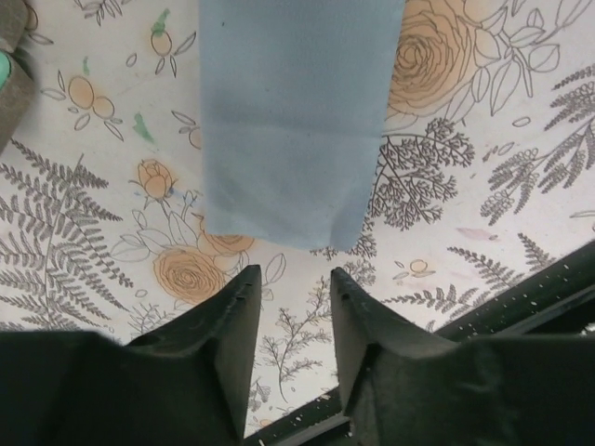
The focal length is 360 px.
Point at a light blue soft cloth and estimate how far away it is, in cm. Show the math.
Pixel: (296, 72)
Edge pixels: (202, 124), (382, 124)
Size in pixels = 382 - 202 = 180 px
Physical size ≈ 7.1 cm
Distance = focal length * physical size / size in pixels = 360 * 7.1 / 180 = 14.2 cm
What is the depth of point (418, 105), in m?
0.13
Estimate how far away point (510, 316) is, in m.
0.18
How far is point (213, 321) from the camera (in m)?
0.09
